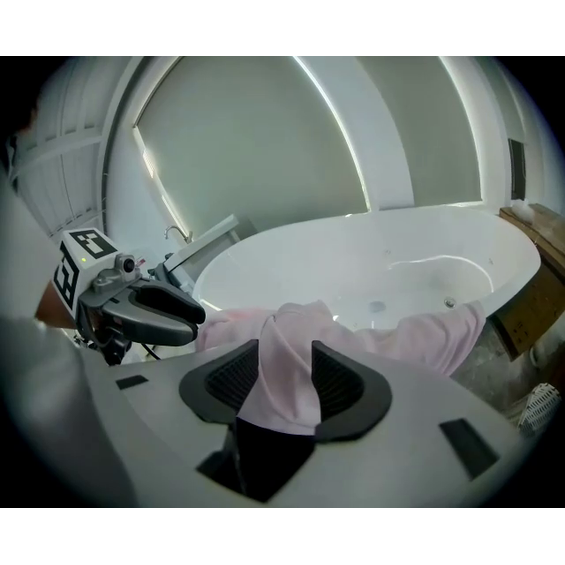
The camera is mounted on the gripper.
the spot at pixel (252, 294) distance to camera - 561 mm
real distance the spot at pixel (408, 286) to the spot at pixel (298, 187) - 848 mm
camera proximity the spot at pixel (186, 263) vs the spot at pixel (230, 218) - the spot at pixel (186, 263)
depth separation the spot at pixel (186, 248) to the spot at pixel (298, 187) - 239 mm
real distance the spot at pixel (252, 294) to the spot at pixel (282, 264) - 209 mm
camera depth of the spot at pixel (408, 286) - 552 mm
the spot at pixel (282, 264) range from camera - 654 mm
